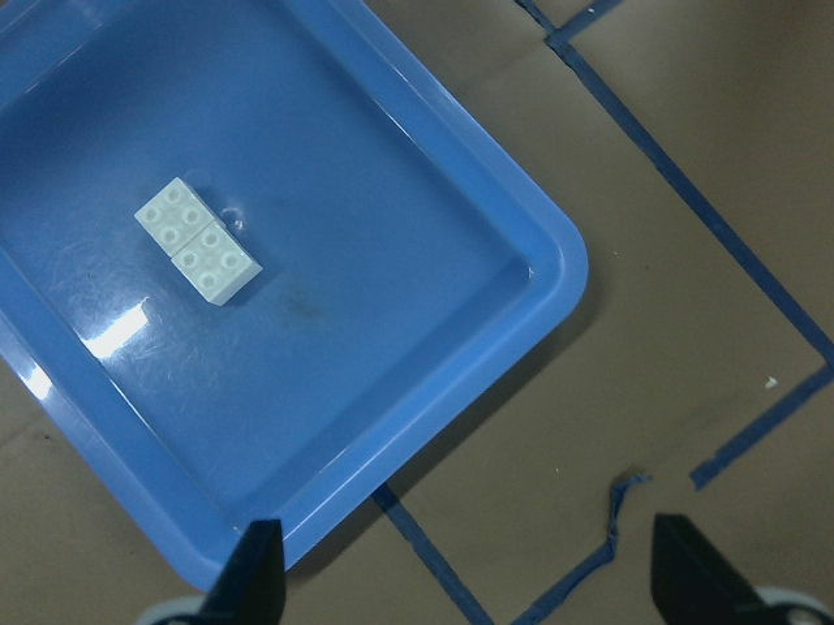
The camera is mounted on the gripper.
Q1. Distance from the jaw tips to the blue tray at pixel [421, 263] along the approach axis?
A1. Something like 18.7 centimeters.

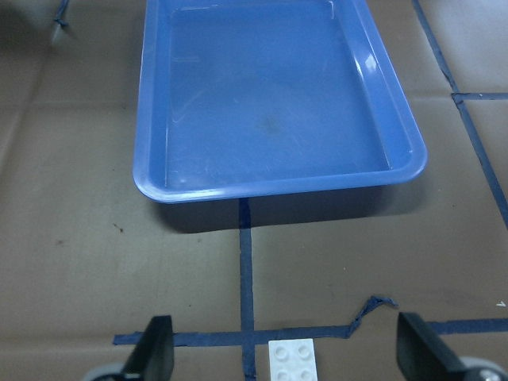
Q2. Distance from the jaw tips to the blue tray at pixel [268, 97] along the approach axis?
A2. Something like 26.0 centimeters.

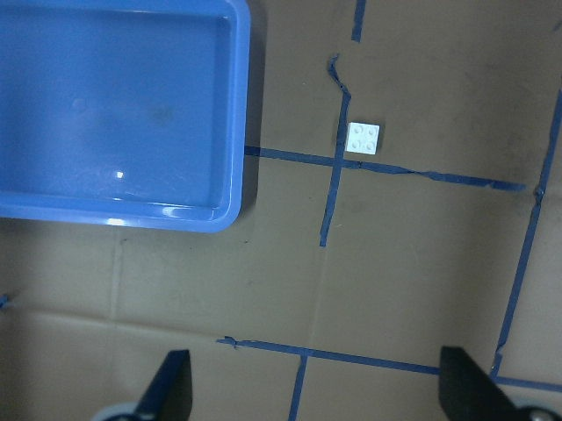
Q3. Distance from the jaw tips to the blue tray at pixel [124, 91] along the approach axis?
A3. Something like 32.5 centimeters.

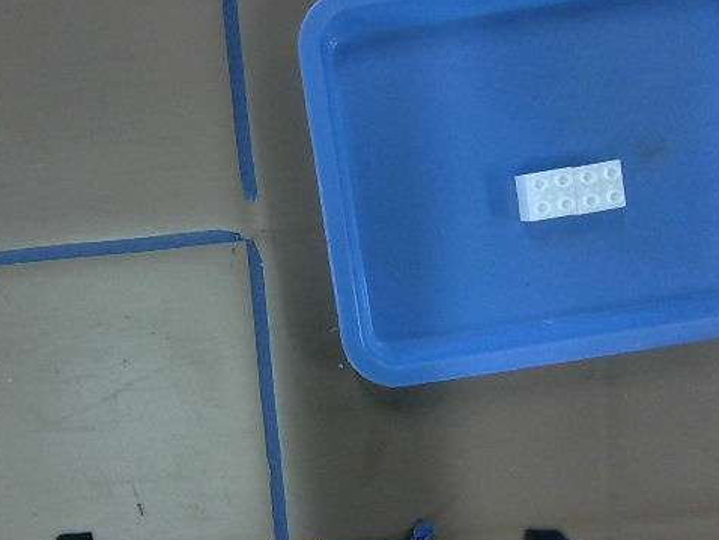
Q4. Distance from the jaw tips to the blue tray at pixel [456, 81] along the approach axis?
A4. Something like 34.3 centimeters.

